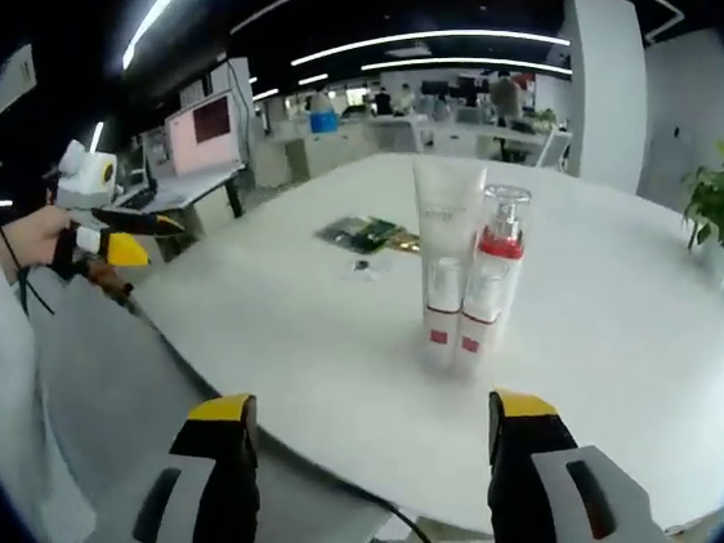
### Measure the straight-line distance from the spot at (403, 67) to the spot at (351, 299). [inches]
~229.0 inches.

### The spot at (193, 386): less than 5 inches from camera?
No.

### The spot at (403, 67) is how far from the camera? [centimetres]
~434.3 centimetres.

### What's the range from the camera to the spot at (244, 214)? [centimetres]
~74.0 centimetres.

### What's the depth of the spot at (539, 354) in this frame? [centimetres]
~24.2 centimetres.

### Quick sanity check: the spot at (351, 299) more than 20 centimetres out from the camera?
Yes.

